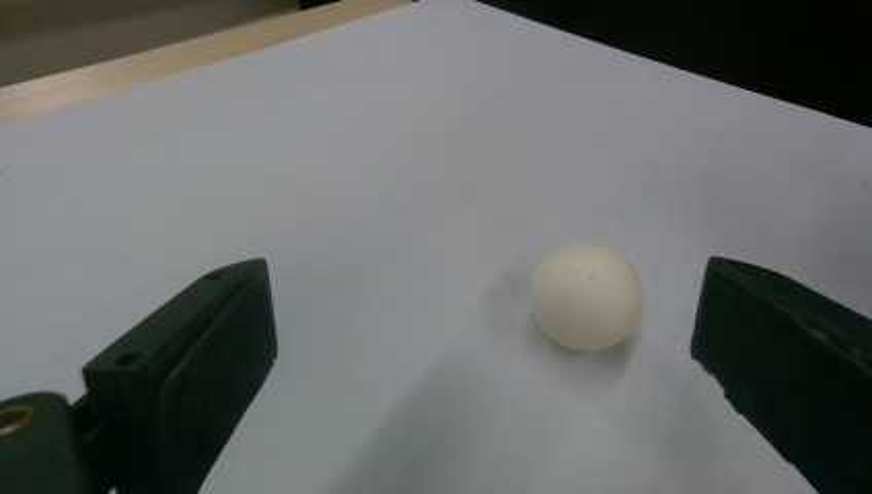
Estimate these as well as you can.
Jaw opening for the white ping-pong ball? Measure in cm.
3.8

